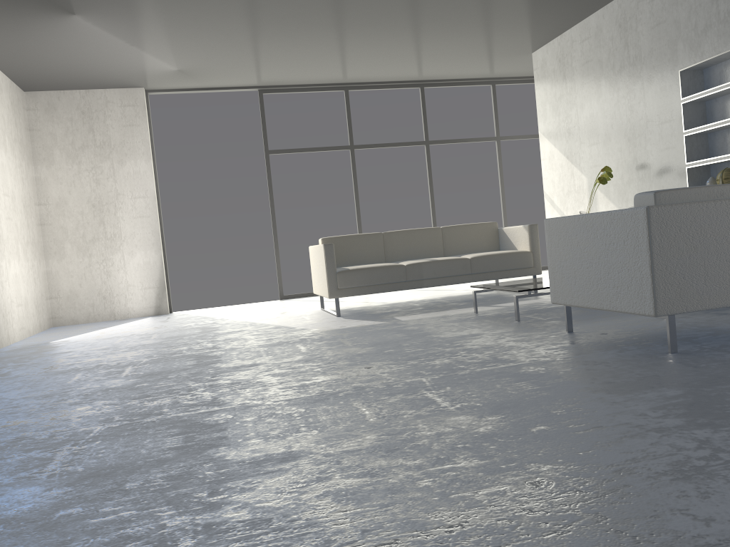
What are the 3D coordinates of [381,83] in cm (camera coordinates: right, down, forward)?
(19, -230, 765)

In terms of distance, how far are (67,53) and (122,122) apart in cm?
129

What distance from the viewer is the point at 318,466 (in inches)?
63.3

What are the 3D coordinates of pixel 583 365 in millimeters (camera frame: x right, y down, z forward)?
(849, 359, 2456)

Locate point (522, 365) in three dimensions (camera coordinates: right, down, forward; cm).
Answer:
(64, 37, 258)

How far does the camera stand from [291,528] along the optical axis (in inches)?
49.6

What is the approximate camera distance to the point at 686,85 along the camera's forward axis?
4944 mm

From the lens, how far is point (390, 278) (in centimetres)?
512

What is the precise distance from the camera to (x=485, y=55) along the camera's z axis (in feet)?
22.9

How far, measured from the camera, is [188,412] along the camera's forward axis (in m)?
2.31

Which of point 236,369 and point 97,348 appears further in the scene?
point 97,348

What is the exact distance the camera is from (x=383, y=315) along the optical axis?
4815mm

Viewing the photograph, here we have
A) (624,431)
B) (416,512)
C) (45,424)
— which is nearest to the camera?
(416,512)

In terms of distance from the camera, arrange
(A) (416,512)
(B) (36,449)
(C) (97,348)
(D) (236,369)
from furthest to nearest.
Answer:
(C) (97,348), (D) (236,369), (B) (36,449), (A) (416,512)

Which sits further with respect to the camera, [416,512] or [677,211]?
[677,211]

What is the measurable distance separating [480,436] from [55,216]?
20.6 feet

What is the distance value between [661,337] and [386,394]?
1395 mm

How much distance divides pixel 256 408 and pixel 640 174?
176 inches

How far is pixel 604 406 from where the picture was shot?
1887mm

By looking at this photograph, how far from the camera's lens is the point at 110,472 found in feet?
5.63

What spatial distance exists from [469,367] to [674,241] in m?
0.95

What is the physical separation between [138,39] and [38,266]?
260 cm

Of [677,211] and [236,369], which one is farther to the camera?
[236,369]
